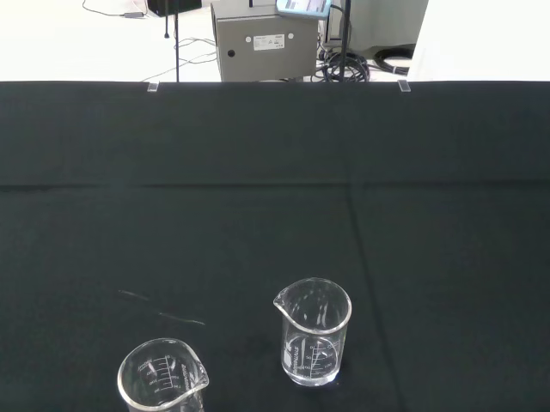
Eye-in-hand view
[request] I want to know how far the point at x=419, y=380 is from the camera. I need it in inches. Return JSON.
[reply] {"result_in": 21.9}
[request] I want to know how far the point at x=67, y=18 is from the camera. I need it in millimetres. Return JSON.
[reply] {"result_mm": 3094}
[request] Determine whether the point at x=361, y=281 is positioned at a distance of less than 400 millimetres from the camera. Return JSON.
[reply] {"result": false}
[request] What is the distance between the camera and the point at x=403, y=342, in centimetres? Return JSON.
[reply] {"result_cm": 59.2}
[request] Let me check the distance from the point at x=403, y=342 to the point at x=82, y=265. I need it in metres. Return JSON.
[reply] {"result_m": 0.403}
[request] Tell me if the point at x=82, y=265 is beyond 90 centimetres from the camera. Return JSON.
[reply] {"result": false}
